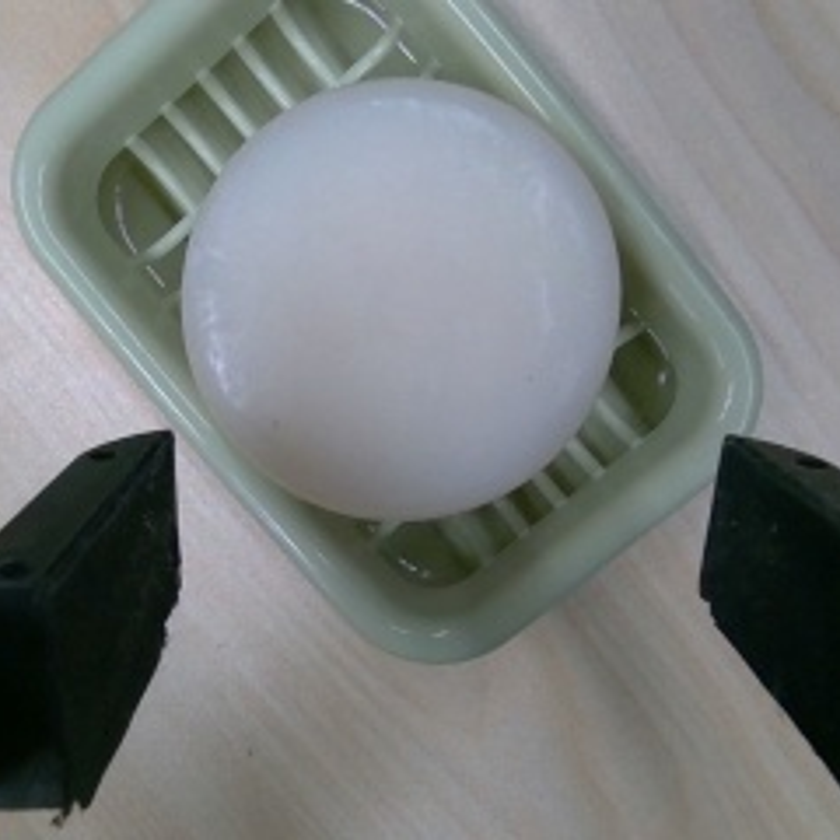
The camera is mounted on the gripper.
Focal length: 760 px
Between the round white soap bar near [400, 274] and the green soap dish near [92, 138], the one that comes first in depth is the round white soap bar.
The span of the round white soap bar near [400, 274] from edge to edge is 6.2 cm.
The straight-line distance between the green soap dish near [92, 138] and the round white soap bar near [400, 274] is 6.4 cm.
